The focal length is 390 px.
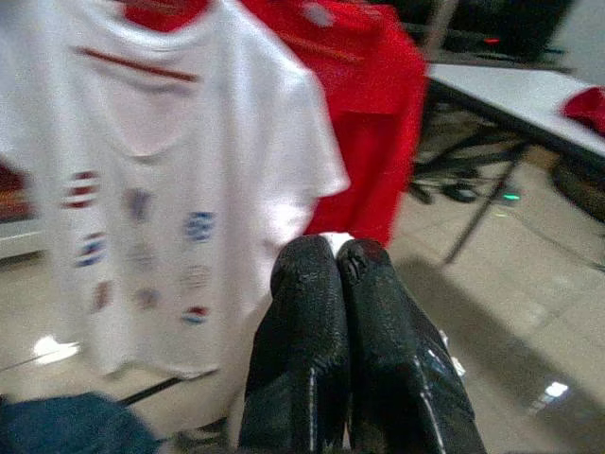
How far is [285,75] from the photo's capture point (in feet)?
1.178

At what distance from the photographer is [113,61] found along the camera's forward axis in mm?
384

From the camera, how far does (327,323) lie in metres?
0.064

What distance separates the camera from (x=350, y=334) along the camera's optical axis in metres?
0.068

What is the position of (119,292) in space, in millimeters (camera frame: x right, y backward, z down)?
(-282, -580, 95)

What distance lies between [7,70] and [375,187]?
1.375ft

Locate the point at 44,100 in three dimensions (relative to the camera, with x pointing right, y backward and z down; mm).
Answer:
(-272, -398, -134)

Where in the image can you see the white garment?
(331,239)

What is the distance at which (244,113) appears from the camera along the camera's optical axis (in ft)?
1.261

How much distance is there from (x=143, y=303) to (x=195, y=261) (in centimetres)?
14.8

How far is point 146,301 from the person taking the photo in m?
0.584

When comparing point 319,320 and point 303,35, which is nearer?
point 319,320

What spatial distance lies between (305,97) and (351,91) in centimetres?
9.2

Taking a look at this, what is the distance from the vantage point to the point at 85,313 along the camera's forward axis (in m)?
0.572

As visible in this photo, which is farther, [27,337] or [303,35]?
[27,337]

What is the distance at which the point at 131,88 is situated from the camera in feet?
1.304

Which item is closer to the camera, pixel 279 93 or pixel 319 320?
pixel 319 320

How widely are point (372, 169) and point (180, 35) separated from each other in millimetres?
255
